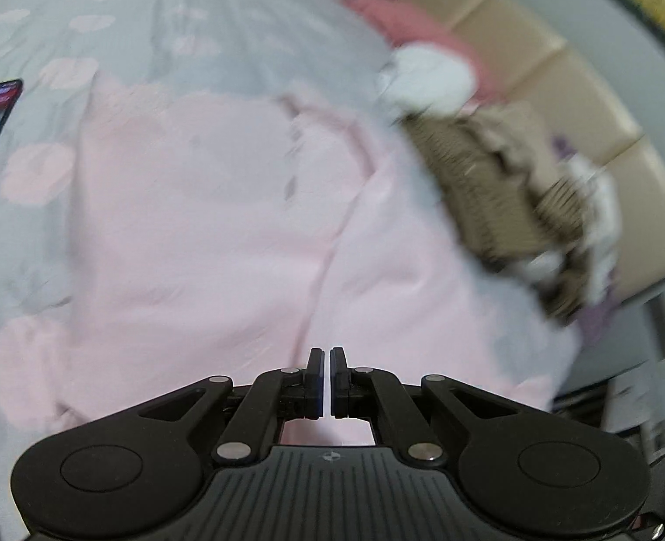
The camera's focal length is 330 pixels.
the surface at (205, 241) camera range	0.21 m
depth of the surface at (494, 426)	0.06 m
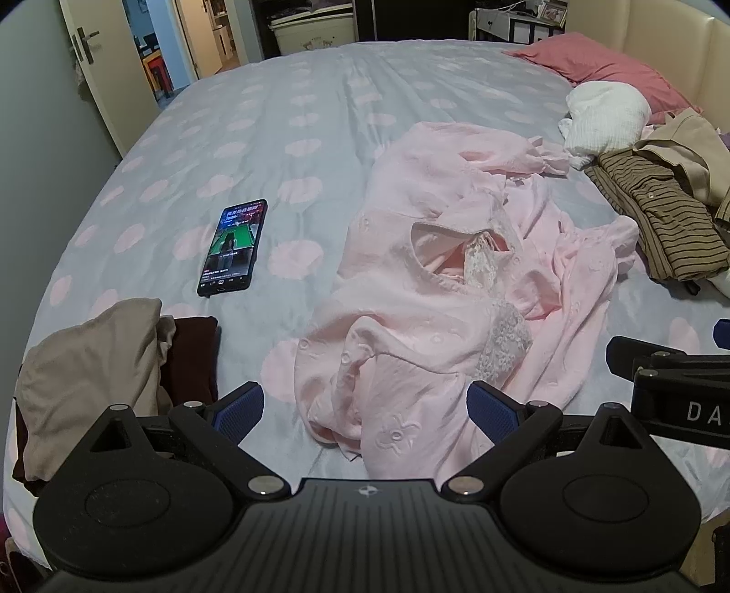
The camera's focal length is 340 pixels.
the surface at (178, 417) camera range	0.08 m
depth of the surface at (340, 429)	0.25 m
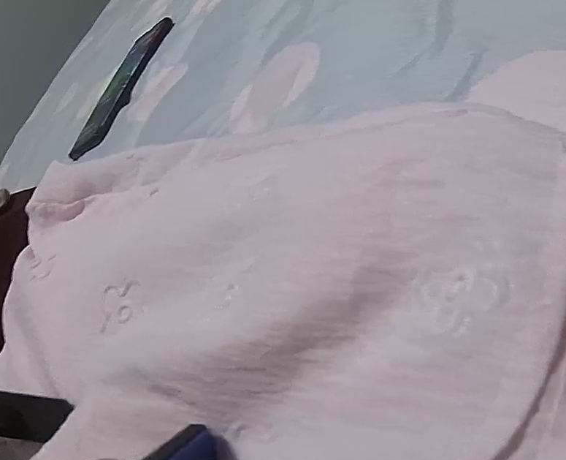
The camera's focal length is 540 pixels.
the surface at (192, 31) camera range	0.50 m
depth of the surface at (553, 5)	0.21 m
